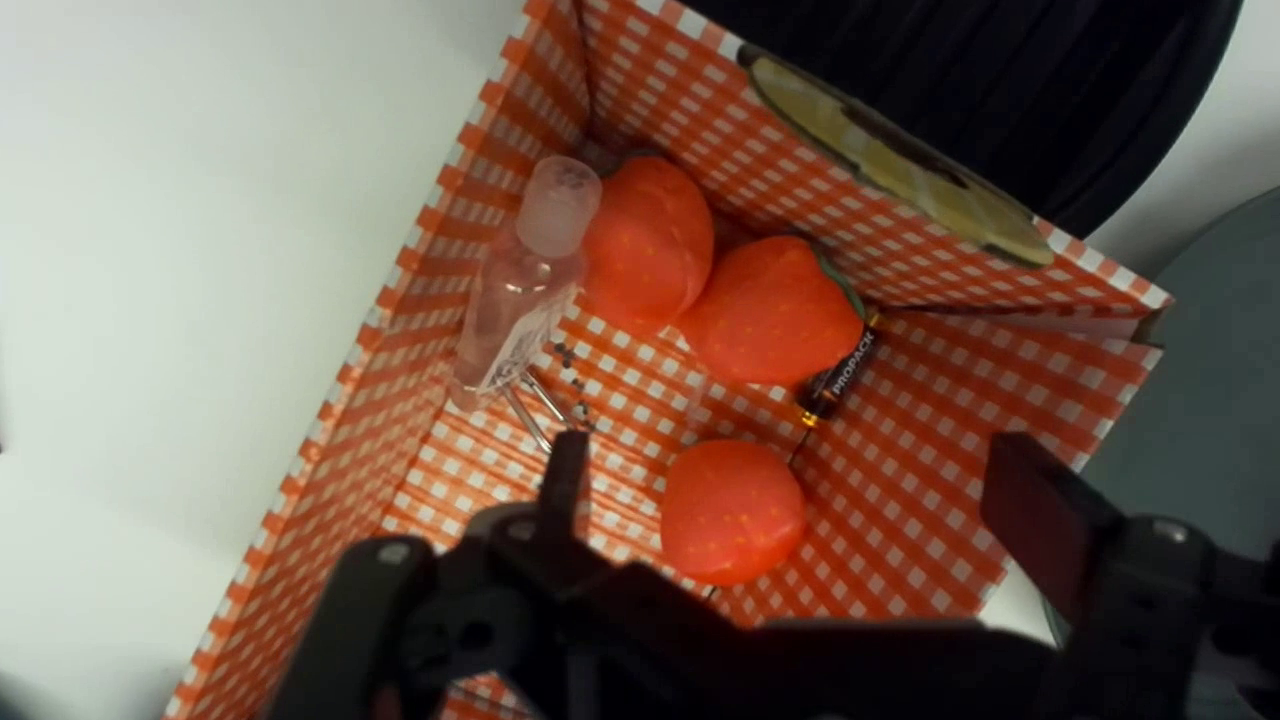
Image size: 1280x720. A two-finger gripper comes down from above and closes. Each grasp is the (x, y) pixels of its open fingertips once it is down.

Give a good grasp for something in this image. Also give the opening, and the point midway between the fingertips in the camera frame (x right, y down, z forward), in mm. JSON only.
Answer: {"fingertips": [[667, 584], [797, 412]], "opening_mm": 80, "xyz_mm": [32, 50, 267]}

